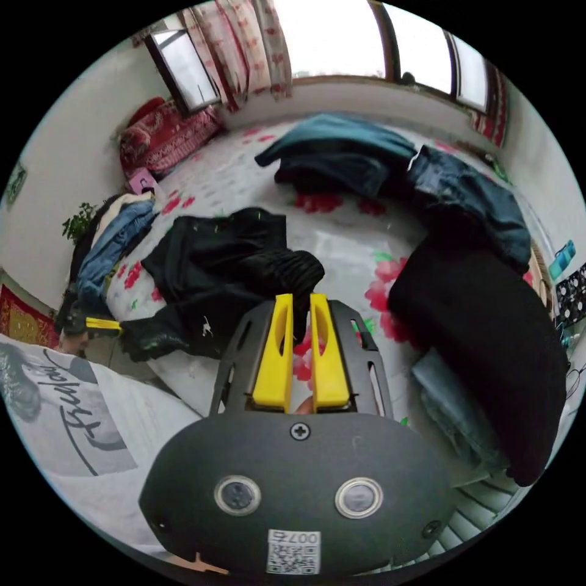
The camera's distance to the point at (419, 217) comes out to 33 centimetres.
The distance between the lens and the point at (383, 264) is 30 centimetres.
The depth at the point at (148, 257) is 43 centimetres.
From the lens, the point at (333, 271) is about 31 centimetres away.
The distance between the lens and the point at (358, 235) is 34 centimetres.
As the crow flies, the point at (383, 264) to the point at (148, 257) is 67 centimetres.
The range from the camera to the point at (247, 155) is 66 centimetres.
